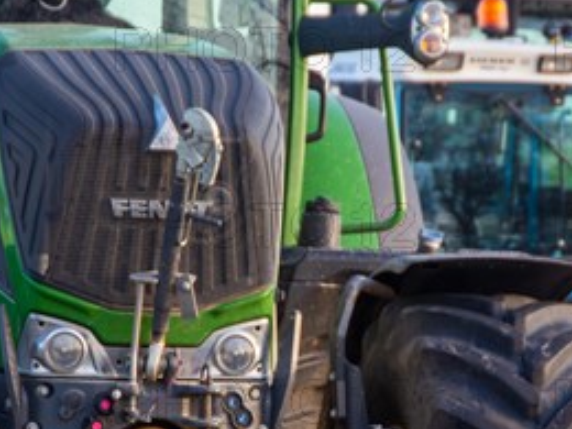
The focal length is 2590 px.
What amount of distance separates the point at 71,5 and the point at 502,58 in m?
10.6

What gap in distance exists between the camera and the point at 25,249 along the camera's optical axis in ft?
21.6

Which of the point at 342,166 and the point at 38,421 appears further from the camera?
the point at 342,166

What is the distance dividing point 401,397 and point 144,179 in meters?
0.91

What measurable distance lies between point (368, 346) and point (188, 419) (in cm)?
78

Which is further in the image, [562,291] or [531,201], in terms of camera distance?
[531,201]

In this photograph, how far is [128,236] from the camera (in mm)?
6532

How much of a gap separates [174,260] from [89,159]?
34 cm

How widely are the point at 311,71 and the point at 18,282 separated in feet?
5.88

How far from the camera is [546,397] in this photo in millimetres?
6445

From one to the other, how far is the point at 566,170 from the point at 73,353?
37.8 ft

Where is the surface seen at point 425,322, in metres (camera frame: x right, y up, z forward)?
(0.37, -0.28, 6.80)

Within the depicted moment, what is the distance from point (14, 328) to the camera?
6597mm

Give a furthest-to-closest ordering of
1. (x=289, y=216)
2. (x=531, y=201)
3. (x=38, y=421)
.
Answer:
(x=531, y=201) → (x=289, y=216) → (x=38, y=421)

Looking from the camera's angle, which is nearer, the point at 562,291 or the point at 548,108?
the point at 562,291

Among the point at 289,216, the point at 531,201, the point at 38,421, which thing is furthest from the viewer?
the point at 531,201

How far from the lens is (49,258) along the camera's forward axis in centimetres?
654

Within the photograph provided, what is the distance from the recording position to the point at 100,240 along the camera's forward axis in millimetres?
6533

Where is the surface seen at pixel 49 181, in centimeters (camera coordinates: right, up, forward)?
(-60, 8, 655)

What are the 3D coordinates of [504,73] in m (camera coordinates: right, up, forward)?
(1.51, 0.97, 17.85)

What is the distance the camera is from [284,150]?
7255 millimetres

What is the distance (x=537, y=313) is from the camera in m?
6.75

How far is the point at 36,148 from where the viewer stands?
6.59 meters
